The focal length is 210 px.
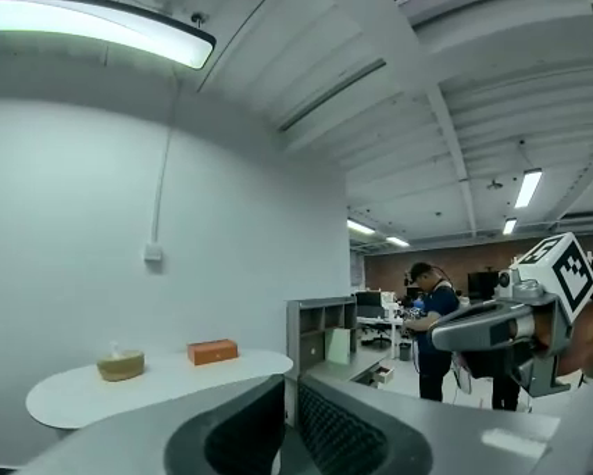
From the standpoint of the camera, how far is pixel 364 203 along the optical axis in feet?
12.21

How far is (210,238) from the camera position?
50.99 inches

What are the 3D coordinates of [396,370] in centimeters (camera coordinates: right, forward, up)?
(172.8, 289.2, -216.3)

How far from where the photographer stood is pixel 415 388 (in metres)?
2.21

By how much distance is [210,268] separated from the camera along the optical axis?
125.7cm

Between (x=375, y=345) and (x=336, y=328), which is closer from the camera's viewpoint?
(x=336, y=328)

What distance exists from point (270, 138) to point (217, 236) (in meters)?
1.06

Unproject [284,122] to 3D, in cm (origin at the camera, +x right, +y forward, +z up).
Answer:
(-10.6, 186.0, 105.7)

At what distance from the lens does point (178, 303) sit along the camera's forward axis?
1072 millimetres

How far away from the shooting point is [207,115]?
4.693 ft

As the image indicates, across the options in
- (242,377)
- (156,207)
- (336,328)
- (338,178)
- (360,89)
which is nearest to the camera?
(242,377)

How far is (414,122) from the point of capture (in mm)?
1754

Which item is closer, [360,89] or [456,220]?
[360,89]

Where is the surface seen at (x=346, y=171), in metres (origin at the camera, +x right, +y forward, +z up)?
(0.649, 2.723, 0.872)

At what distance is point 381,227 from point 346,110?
12.077 feet

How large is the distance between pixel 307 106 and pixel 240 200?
0.98 metres

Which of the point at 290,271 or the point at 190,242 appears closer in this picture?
the point at 190,242

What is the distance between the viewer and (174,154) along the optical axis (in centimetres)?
121.5

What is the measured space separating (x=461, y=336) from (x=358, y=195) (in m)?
3.42

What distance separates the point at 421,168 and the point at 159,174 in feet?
9.14

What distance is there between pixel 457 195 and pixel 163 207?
3.92 meters

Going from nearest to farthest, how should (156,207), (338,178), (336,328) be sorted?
1. (156,207)
2. (336,328)
3. (338,178)

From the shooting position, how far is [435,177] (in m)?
2.60
